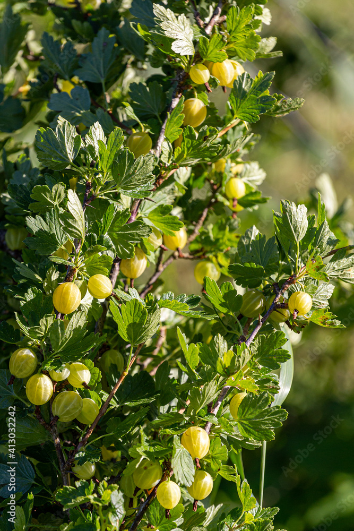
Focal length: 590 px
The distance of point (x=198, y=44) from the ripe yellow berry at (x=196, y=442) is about 234 mm.
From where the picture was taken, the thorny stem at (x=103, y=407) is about 322 mm away.
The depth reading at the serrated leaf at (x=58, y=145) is 325 mm.
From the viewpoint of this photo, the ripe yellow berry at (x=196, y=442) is 300 mm away.
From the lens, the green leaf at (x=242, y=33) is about 363 mm away.
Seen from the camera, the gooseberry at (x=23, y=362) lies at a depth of 314 mm.
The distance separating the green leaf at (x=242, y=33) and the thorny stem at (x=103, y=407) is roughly 237 mm.
